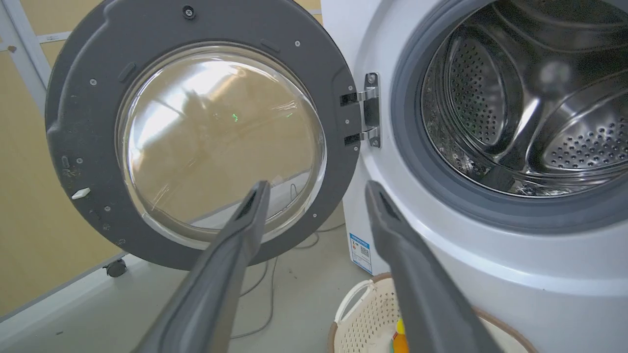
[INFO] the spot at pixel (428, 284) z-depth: 2.6 in
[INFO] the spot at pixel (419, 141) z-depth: 17.6 in
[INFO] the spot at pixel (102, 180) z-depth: 12.8 in
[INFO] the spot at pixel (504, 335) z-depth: 14.9 in
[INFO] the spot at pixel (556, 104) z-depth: 20.3 in
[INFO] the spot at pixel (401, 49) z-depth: 14.7 in
